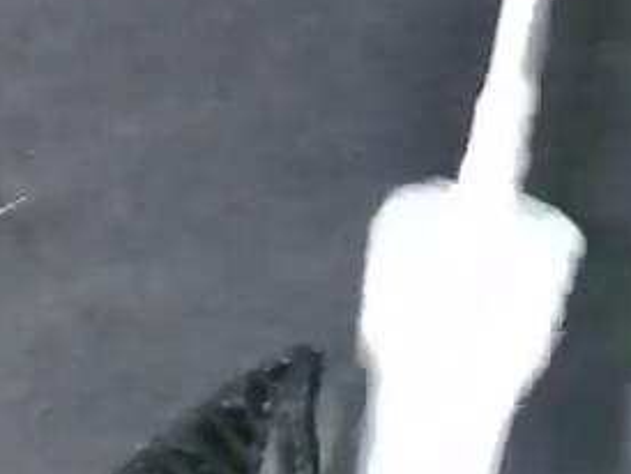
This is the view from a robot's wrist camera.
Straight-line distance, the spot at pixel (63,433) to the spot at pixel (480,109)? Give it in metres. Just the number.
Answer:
0.079
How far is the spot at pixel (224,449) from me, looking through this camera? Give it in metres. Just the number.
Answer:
0.112
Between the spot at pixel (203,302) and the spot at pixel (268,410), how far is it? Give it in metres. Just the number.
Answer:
0.029
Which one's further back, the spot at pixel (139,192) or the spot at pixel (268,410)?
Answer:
spot at pixel (139,192)
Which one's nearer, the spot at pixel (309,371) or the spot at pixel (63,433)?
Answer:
spot at pixel (309,371)
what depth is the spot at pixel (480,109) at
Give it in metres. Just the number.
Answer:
0.124
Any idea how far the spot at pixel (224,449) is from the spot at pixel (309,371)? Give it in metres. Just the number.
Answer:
0.016
